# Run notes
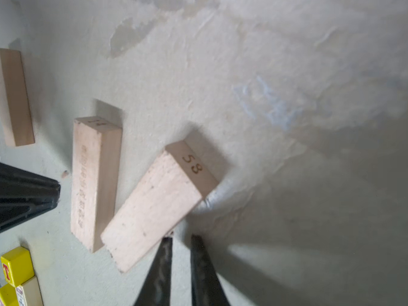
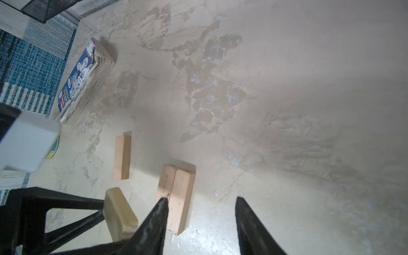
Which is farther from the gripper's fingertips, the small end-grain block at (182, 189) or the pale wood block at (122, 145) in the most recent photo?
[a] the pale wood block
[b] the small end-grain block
a
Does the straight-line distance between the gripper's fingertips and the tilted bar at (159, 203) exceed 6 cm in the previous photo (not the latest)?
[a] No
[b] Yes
a
